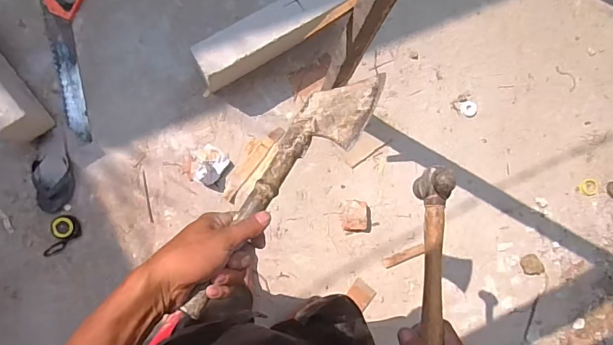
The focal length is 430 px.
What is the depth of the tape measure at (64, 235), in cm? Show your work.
Edges: (43, 255), (81, 224)
Real span ≈ 13.9 cm
Span in pixels = √((81 - 43)² + (255 - 224)²) = 49 px
Depth = focal length · real span / span in pixels = 430 · 13.9 / 49 = 122.0 cm
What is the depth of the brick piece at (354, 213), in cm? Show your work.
Edges: (354, 199), (354, 231)
Real span ≈ 10.1 cm
Span in pixels = 231 - 199 = 32 px
Depth = focal length · real span / span in pixels = 430 · 10.1 / 32 = 135.7 cm
